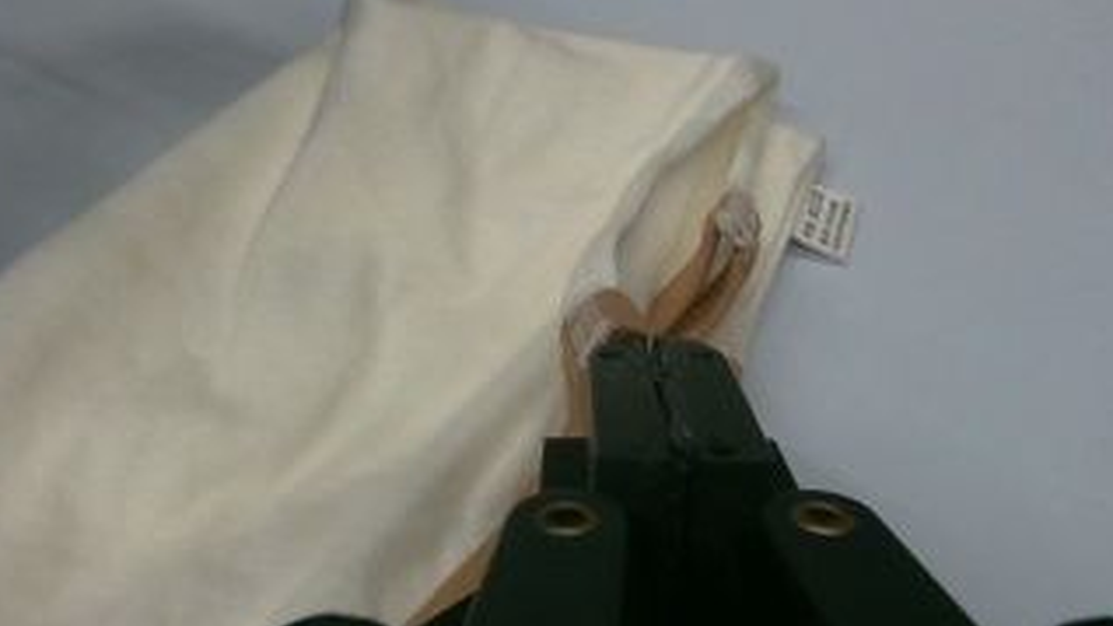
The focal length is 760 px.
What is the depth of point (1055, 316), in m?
0.158
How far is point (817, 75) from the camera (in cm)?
20.3
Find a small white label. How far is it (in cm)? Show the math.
Position in the image: (827, 225)
Endpoints: (800, 209), (852, 230)
Apparent size = √((852 − 800)² + (230 − 209)²) = 56 px
True size ≈ 1.3 cm
Depth = focal length × true size ÷ apparent size = 760 × 1.3 ÷ 56 = 17.6 cm
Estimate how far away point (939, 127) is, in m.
0.191
